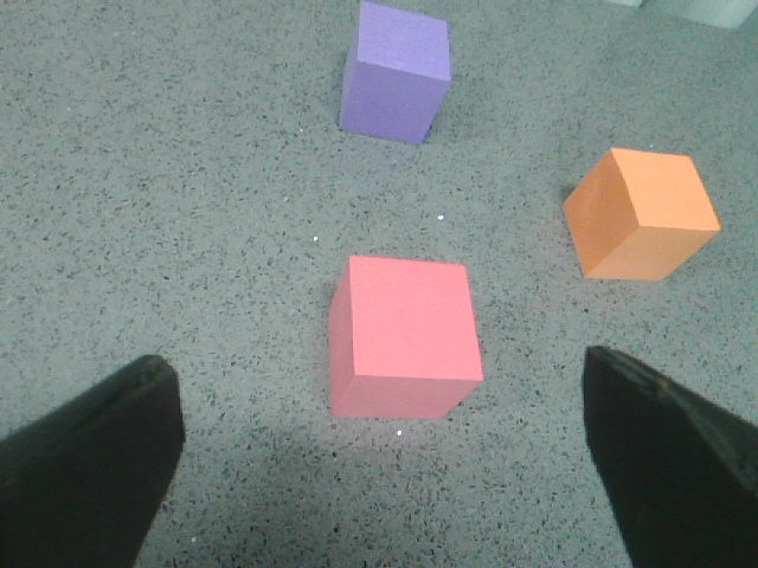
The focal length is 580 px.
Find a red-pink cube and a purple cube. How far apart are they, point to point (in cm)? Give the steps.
Red-pink cube: at (404, 343), depth ≈ 26.1 cm
Purple cube: at (396, 82), depth ≈ 36.9 cm
Difference across the image ≈ 15.0 cm
Depth difference = 36.9 - 26.1 = 10.8 cm
Total distance = √(difference across the image² + depth difference²) = √(15.0² + 10.8²) = 18.5 cm
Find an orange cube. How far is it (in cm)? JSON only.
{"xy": [641, 213], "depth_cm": 34.4}
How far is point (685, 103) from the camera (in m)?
0.53
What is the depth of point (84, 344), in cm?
28.6
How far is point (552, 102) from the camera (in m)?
0.48
